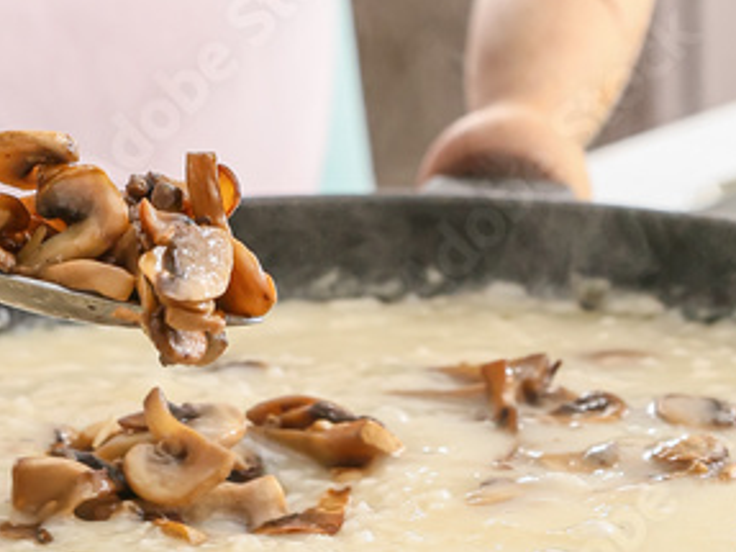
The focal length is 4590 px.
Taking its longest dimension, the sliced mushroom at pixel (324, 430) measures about 3 centimeters.
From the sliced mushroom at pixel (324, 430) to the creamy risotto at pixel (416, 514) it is 4 centimeters.
